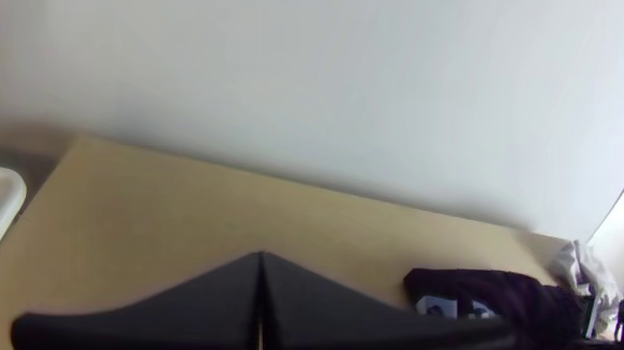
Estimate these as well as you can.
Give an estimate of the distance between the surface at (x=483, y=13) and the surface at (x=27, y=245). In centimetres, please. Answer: 81.1 centimetres
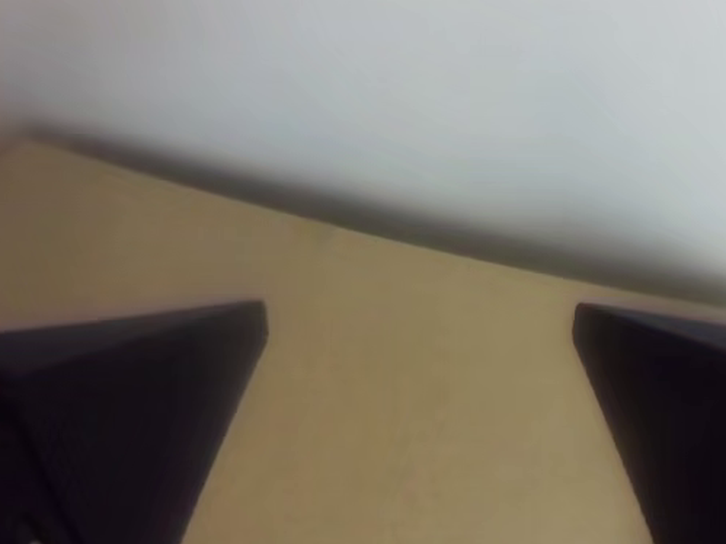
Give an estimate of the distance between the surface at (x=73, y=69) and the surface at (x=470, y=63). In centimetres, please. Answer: 67.5 centimetres
